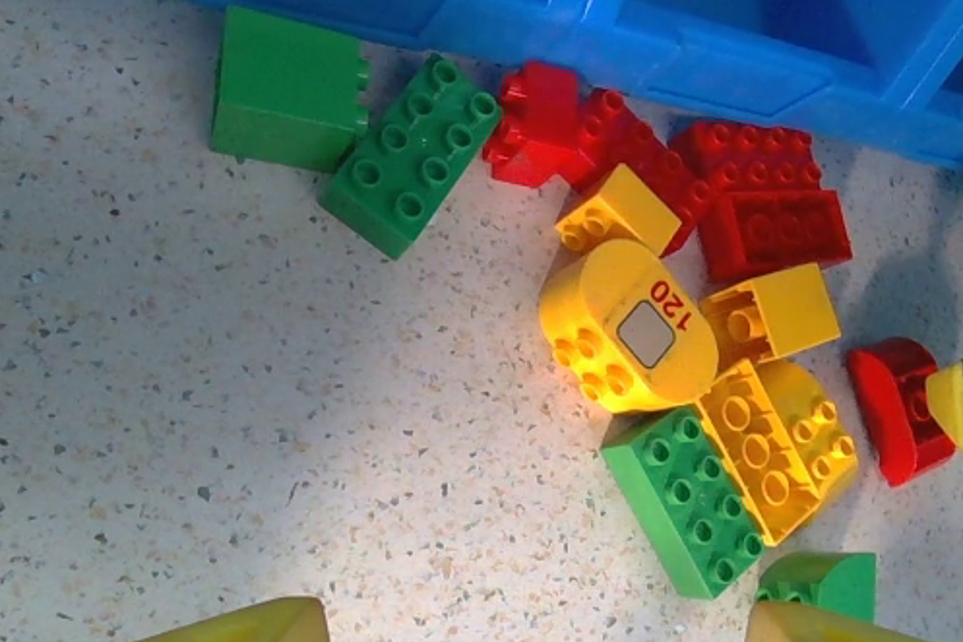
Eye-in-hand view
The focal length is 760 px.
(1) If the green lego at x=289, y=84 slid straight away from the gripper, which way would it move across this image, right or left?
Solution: Left.
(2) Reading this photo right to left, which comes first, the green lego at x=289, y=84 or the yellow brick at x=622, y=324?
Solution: The yellow brick.
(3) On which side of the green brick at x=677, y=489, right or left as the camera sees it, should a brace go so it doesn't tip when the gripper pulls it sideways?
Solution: Left.
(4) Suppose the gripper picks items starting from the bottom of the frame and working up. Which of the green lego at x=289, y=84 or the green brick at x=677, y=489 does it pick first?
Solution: The green brick.
